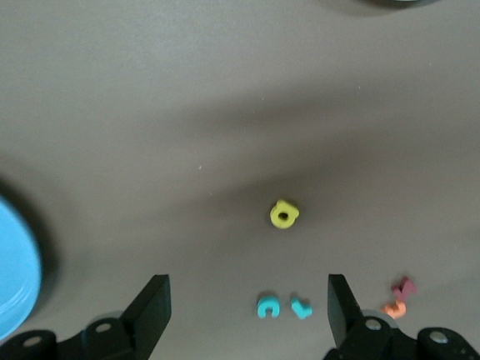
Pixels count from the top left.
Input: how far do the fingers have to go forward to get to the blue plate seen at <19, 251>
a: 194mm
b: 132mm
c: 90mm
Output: b
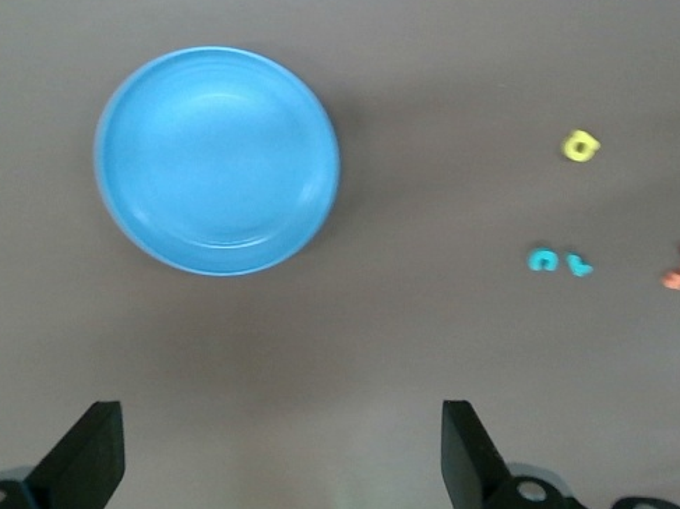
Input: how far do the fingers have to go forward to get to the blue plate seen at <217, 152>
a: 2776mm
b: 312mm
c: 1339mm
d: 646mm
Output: b
